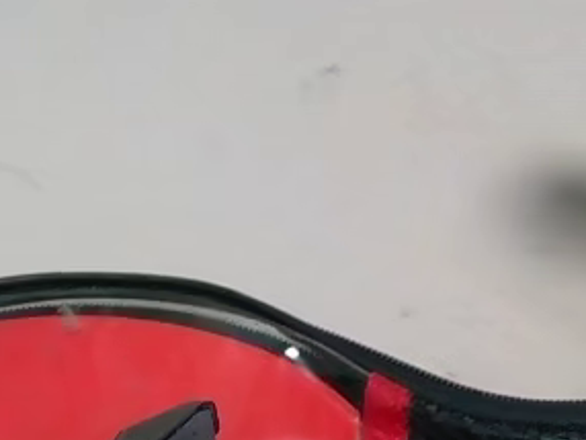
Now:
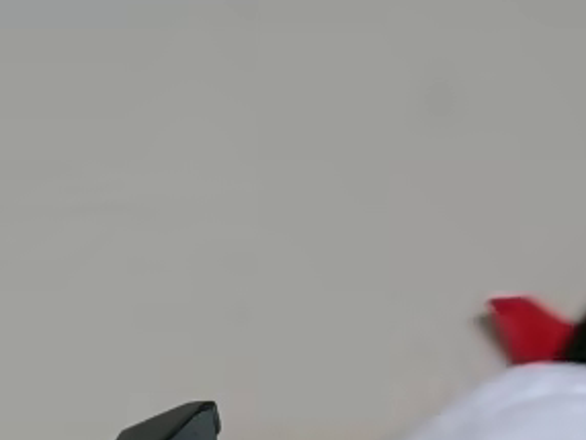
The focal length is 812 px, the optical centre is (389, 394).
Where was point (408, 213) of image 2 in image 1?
[321, 165]
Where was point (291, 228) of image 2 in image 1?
[198, 171]
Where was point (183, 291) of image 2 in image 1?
[76, 228]
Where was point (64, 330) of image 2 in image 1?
out of view
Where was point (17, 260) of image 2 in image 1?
out of view
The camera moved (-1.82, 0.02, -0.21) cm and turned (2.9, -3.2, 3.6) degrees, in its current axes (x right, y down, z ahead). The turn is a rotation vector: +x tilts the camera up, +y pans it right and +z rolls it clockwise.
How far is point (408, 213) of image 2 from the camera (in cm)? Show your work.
In image 1: (321, 165)
Lens distortion: small
Corrected for the turn = (321, 165) rotated by (-2.9, 3.2, -3.6) degrees = (354, 213)
Disparity in x = 354 - 408 = -54 px
Pixels from centre = 354 - 389 = -35 px
Depth = (focal length × move right - pixels from centre × move ahead) / disparity = (812 × (-1.82) - (-35) × (-0.21)) / (-54) = (-1477.84 - 7.35) / (-54) = -1485.19 / (-54) = 27.5 cm
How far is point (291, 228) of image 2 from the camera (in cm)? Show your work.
In image 1: (198, 171)
Lens distortion: small
Corrected for the turn = (198, 171) rotated by (-2.9, 3.2, -3.6) degrees = (235, 228)
Disparity in x = 235 - 291 = -56 px
Pixels from centre = 235 - 389 = -154 px
Depth = (focal length × move right - pixels from centre × move ahead) / disparity = (812 × (-1.82) - (-154) × (-0.21)) / (-56) = (-1477.84 - 32.34) / (-56) = -1510.18 / (-56) = 27.0 cm
